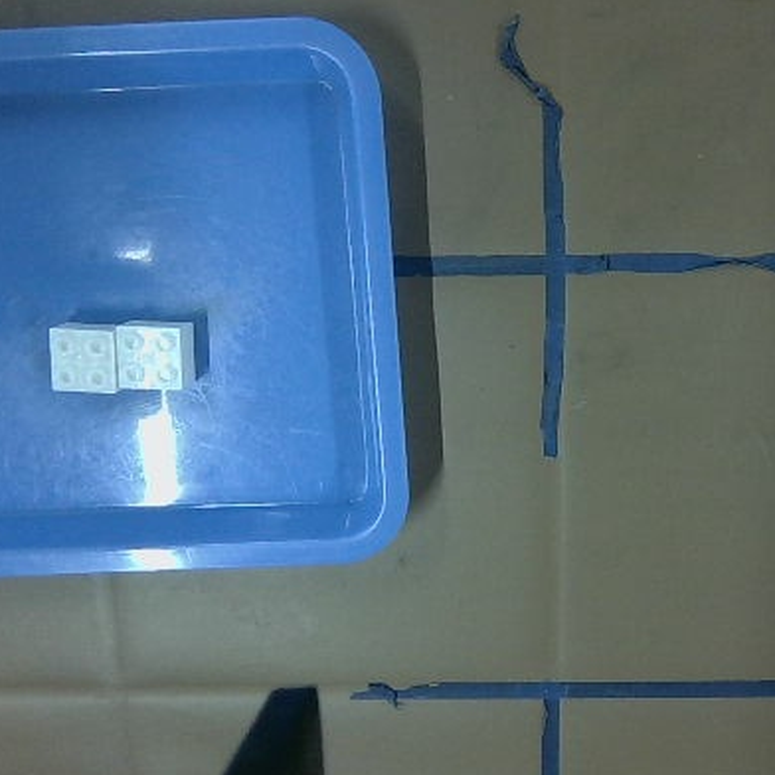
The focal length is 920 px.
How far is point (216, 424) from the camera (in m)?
0.485
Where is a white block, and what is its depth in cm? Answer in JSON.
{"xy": [82, 350], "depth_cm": 45.7}
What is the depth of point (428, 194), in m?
0.460
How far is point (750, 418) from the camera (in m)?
0.483
